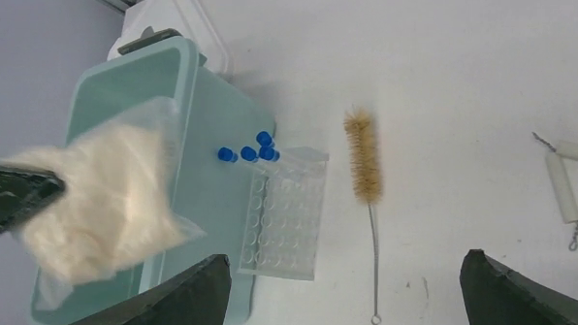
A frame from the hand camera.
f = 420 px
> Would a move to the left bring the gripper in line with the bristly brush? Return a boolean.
false
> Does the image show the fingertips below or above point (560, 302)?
In the image, the fingertips are above point (560, 302).
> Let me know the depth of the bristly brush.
Depth: 413 mm.
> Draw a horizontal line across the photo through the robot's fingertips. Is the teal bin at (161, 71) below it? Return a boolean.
False.
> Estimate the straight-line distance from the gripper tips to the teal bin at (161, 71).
approx 379 mm
